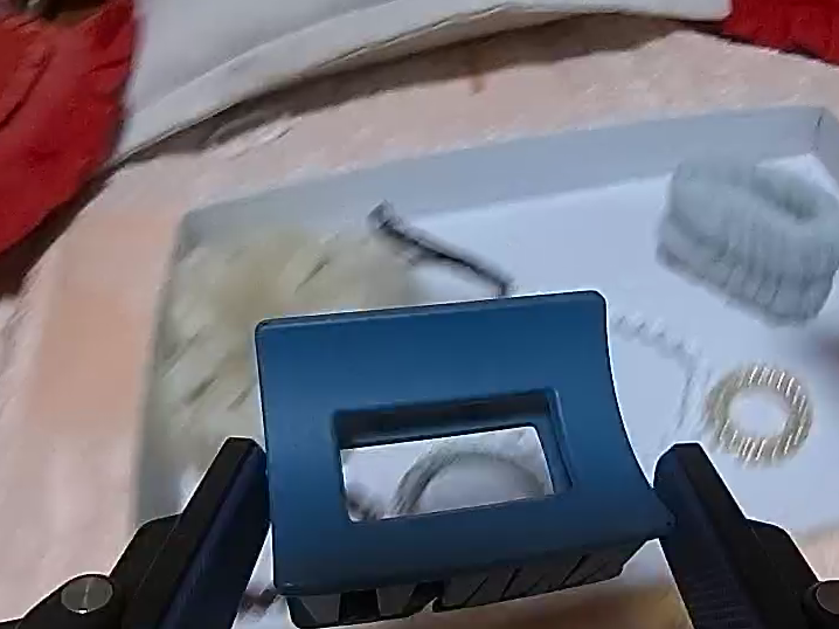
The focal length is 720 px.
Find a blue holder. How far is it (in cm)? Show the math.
Position in the image: (485, 365)
Opposite edges: (267, 475), (629, 442)
Size in pixels = sqrt((629 - 267)**2 + (475 - 442)**2) = 364 px
Physical size ~ 6.0 cm
Depth = focal length * physical size / size in pixels = 720 * 6.0 / 364 = 11.9 cm
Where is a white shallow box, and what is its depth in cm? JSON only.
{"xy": [563, 212], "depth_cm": 34.9}
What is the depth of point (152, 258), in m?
0.357
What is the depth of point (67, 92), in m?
0.379
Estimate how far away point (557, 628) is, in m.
0.217
